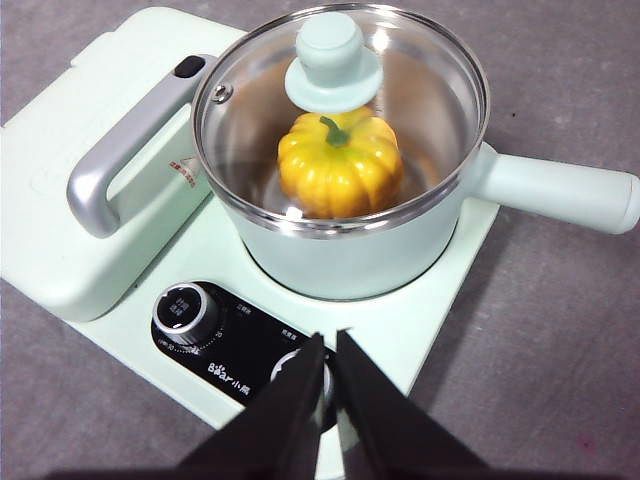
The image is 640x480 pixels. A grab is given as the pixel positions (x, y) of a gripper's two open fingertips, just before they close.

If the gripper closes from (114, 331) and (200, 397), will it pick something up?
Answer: No

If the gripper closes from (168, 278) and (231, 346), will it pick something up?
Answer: Yes

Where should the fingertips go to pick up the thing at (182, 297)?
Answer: [[149, 290], [236, 346]]

